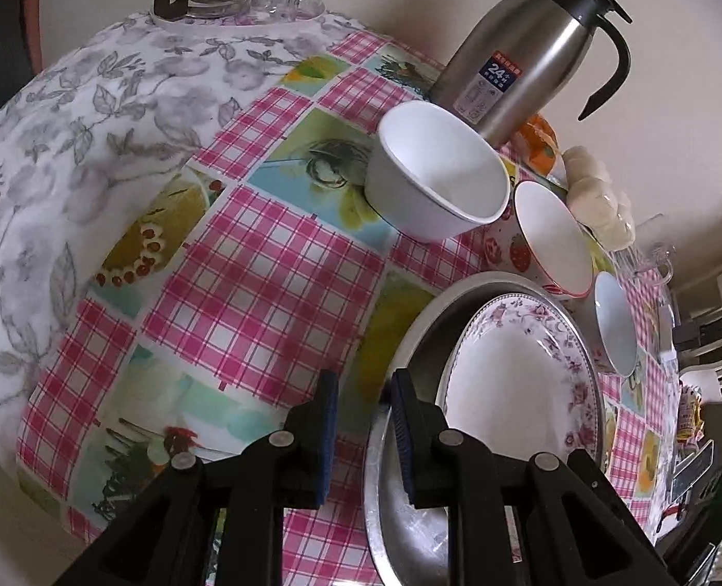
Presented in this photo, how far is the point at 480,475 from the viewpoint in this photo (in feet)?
0.20

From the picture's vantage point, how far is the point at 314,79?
28.1 cm

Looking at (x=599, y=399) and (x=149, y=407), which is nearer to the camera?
(x=149, y=407)

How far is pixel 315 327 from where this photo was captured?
0.20 m

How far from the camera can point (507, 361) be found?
207 mm

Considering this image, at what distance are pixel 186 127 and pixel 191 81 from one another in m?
0.08

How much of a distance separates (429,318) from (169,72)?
34.1cm

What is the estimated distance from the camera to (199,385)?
15.8 centimetres

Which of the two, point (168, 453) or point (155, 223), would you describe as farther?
point (155, 223)

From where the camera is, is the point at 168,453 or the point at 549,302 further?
the point at 549,302

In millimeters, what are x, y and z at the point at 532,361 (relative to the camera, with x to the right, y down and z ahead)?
(132, 53, 215)

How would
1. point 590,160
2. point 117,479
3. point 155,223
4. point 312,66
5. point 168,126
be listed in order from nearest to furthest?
1. point 117,479
2. point 155,223
3. point 168,126
4. point 312,66
5. point 590,160

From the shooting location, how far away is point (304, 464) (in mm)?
70

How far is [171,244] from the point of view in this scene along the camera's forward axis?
177mm

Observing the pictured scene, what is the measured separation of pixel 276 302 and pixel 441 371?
10.6 centimetres

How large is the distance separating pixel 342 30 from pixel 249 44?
162mm

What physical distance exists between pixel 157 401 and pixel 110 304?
0.219ft

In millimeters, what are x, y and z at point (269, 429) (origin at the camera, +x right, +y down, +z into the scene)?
(-52, 77, 164)

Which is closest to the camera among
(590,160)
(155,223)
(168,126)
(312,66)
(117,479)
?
(117,479)

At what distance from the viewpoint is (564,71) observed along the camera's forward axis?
237mm

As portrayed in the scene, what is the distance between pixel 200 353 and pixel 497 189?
0.795 feet

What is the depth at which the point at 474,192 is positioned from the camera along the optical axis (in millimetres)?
250

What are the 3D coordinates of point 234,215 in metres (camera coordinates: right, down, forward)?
(-0.087, -0.053, 0.201)
